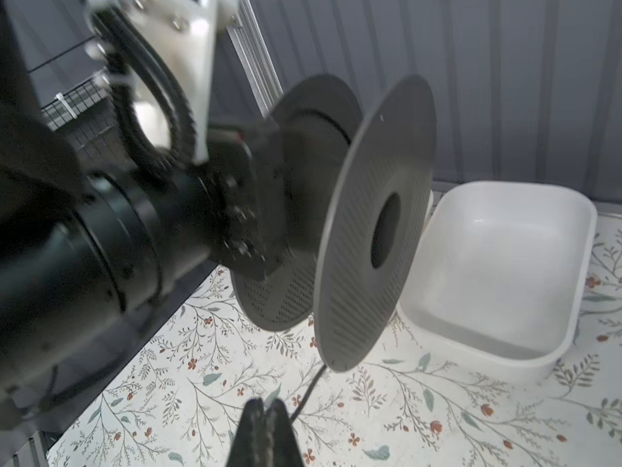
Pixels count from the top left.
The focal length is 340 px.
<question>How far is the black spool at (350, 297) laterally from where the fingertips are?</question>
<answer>Right: 5.6 centimeters.</answer>
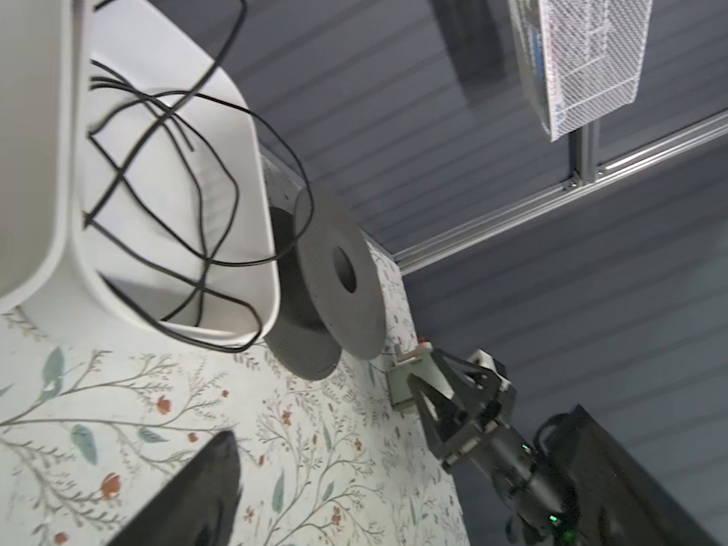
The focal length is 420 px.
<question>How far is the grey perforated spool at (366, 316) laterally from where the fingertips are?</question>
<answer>Left: 4.5 centimeters.</answer>
